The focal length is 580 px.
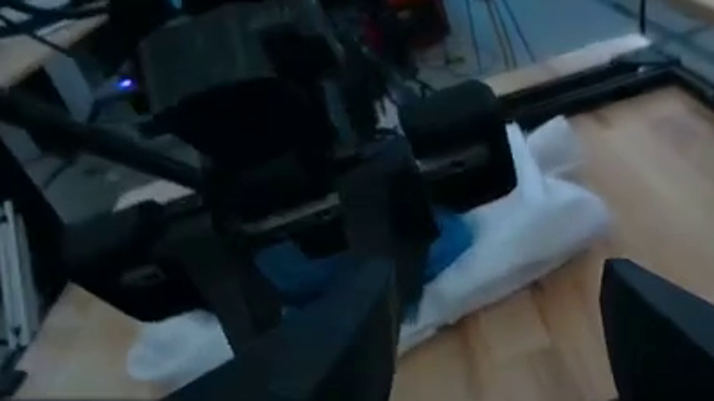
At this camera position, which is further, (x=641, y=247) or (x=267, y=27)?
(x=641, y=247)

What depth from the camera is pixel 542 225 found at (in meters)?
0.410

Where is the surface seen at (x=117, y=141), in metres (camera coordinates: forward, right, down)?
(0.644, -0.243, -0.062)

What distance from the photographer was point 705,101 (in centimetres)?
54.9

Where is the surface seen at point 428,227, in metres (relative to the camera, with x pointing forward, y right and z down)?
(0.246, 0.031, 0.011)

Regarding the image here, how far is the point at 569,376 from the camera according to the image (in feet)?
1.174

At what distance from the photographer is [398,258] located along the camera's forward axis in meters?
0.234

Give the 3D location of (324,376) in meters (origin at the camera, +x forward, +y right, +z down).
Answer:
(0.069, -0.003, 0.020)

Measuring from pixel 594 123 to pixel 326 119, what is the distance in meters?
0.446

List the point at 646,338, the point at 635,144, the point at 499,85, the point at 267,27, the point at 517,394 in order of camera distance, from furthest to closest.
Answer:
the point at 499,85 > the point at 635,144 > the point at 517,394 > the point at 267,27 > the point at 646,338

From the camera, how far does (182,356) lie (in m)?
0.424

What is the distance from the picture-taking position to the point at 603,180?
0.509m

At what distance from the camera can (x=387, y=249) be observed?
231mm

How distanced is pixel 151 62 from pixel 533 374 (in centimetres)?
28.8

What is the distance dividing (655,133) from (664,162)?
0.054m

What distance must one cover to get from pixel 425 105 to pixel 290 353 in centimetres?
17.9

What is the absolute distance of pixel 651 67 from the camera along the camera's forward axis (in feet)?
2.041

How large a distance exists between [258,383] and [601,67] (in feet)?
2.266

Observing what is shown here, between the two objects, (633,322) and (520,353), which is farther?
(520,353)

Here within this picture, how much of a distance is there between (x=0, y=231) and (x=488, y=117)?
587mm

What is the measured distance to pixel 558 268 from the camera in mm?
439

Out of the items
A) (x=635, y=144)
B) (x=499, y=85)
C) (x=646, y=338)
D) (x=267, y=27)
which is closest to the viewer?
(x=646, y=338)
